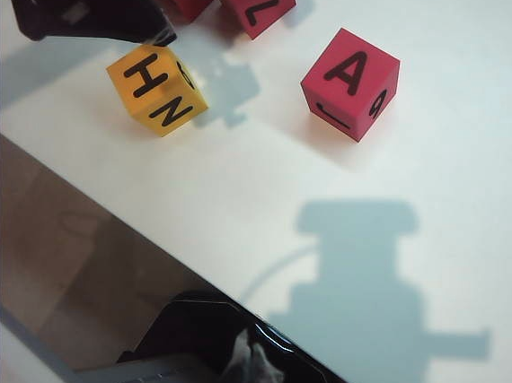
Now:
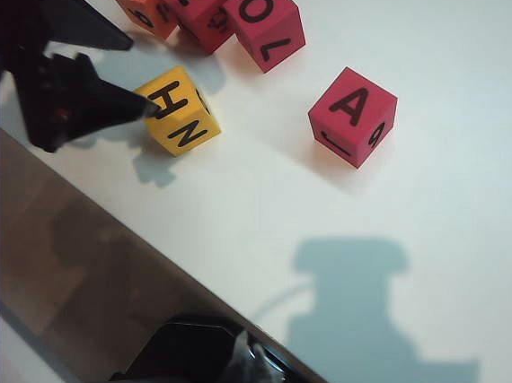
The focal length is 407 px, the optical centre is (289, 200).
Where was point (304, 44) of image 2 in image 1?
[294, 5]
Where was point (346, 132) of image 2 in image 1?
[344, 102]
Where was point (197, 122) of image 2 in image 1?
[180, 98]
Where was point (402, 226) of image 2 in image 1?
[408, 203]
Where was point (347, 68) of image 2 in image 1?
[342, 29]
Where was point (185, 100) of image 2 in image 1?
[165, 75]
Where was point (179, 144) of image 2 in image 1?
[163, 124]
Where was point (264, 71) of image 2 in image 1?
[252, 37]
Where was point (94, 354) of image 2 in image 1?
[103, 334]
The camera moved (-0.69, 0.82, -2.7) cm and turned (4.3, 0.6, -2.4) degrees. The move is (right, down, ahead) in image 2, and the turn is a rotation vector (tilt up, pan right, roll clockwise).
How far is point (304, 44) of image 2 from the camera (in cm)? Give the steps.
Same point in image 1: (294, 5)
Lens distortion: small
Corrected for the turn = (294, 5) rotated by (-4.3, -0.6, 2.4) degrees = (297, 42)
Shift in x = 297 − 304 = -7 px, too small to triangulate
Depth ≈ 39.8 cm
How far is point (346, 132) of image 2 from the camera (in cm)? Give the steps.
Same point in image 1: (344, 102)
Lens distortion: small
Corrected for the turn = (344, 102) rotated by (-4.3, -0.6, 2.4) degrees = (342, 136)
Shift in x = 342 − 346 = -4 px, too small to triangulate
Depth ≈ 31.5 cm
